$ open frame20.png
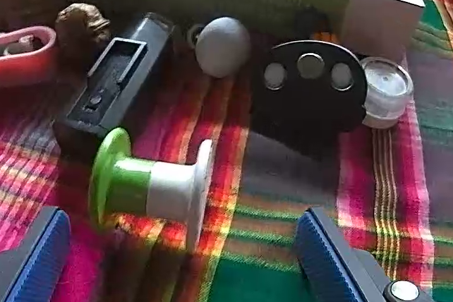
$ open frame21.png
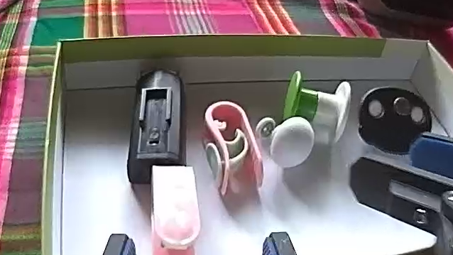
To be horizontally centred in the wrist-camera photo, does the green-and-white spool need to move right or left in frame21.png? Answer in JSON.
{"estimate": "left"}
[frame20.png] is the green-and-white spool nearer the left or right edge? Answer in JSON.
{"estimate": "left"}
